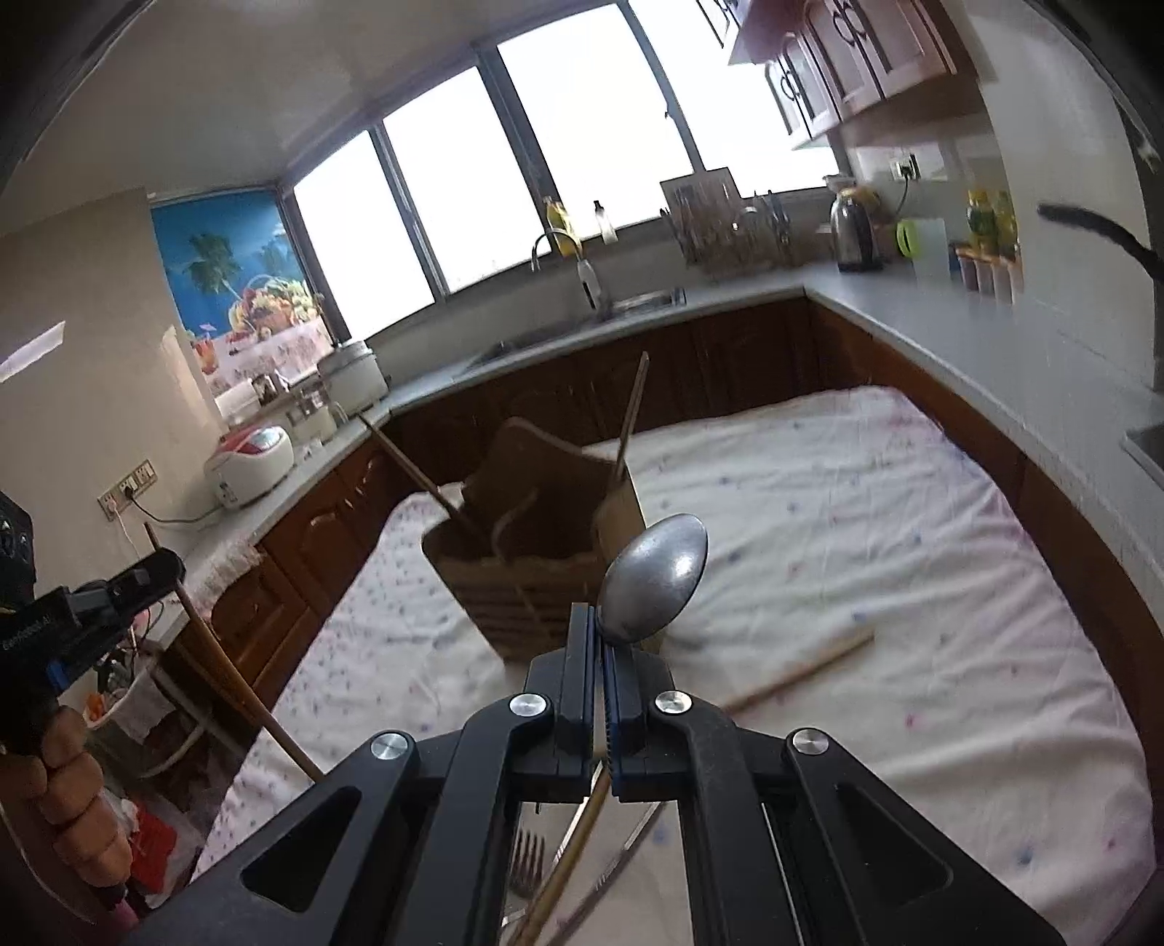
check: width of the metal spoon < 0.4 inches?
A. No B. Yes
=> A
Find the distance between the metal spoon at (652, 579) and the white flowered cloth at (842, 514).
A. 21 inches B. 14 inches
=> B
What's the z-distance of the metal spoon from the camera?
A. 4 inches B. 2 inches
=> A
